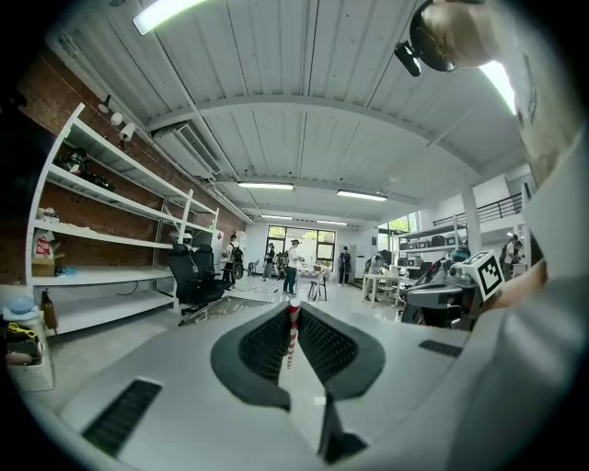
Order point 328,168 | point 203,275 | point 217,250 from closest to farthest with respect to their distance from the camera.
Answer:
1. point 203,275
2. point 328,168
3. point 217,250

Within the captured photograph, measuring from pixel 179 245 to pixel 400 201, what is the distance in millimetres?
4949

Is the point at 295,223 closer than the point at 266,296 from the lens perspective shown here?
No

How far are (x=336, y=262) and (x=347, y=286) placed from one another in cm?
121.9

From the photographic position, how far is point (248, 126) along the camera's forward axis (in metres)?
1.734

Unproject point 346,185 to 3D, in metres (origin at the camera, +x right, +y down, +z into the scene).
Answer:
(1.269, -1.236, 3.202)

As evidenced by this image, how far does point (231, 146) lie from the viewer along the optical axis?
2.173 metres

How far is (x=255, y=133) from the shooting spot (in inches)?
74.28

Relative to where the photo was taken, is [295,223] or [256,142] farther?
[295,223]

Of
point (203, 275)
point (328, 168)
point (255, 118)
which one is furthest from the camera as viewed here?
point (328, 168)

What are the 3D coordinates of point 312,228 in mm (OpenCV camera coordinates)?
(694, -268, 5488)

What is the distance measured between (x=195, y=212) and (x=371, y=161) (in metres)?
3.996

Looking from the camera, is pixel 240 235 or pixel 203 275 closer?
pixel 203 275

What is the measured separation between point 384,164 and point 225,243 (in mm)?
5256

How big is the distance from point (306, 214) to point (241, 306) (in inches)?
172.78

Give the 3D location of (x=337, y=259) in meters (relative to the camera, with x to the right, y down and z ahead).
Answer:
(1.653, 0.964, 5.259)

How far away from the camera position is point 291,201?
4557mm

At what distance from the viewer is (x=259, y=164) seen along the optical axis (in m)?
2.705

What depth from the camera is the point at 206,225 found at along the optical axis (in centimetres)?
349.7

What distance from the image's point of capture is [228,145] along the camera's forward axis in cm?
213.7

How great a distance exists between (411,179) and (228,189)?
4.968 meters

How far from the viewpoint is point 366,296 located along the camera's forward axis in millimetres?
3583

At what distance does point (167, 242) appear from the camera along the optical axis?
2058mm
